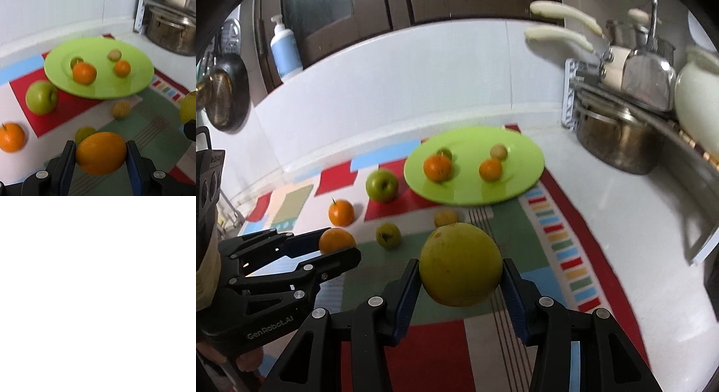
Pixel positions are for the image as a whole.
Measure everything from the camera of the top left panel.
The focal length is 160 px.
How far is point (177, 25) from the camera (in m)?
0.350
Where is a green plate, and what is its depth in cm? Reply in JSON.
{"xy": [128, 86], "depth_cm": 27.2}
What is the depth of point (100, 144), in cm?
10.3
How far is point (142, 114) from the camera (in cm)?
24.6
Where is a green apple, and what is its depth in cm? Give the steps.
Location: (42, 98)
Opposite edges: (39, 79), (43, 115)
Span in pixels = sqrt((43 - 39)^2 + (115 - 79)^2) = 36 px
True span: about 5.0 cm
Depth = focal length * true span / span in pixels = 160 * 5.0 / 36 = 22.2 cm
